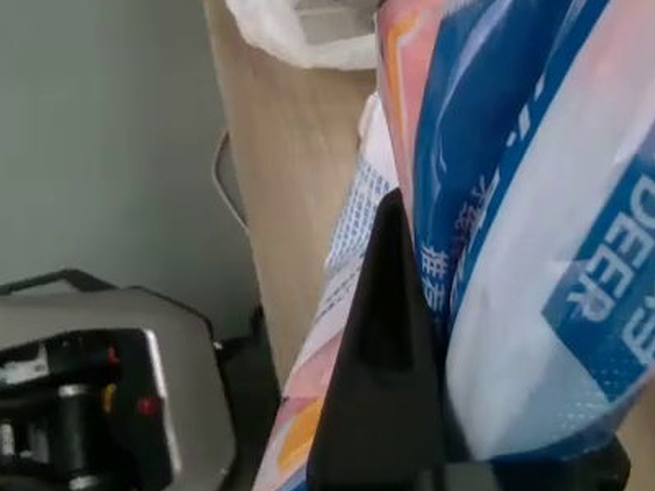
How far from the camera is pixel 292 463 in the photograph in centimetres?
9.1

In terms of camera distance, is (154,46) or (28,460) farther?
(154,46)

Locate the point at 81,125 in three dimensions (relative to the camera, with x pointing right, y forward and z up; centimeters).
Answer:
(-61.5, 140.5, 30.4)

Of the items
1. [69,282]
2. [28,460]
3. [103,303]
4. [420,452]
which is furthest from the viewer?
[69,282]

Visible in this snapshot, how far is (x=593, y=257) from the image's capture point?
55mm

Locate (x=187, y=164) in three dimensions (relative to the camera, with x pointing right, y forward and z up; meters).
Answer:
(-0.345, 1.375, 0.203)

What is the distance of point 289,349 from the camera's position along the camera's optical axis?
0.431m

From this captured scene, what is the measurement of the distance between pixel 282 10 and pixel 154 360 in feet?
2.077

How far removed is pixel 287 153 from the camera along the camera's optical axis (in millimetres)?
519

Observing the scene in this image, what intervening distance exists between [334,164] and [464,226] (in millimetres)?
452

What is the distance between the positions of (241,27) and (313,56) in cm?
11.5

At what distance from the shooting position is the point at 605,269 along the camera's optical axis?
54 mm

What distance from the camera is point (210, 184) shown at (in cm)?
135.4

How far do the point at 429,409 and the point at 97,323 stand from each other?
3.181ft

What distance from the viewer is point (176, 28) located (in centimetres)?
161.1

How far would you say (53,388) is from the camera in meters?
0.883

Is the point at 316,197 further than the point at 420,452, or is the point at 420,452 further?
the point at 316,197

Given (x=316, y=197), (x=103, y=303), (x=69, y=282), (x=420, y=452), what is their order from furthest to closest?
1. (x=69, y=282)
2. (x=103, y=303)
3. (x=316, y=197)
4. (x=420, y=452)

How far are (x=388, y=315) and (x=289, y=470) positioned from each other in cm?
3.4

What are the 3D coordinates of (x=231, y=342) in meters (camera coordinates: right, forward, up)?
(-0.199, 1.160, -0.206)

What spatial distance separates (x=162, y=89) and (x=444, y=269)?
154.6 cm

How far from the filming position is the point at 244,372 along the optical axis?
1128mm

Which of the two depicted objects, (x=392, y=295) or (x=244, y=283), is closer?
(x=392, y=295)
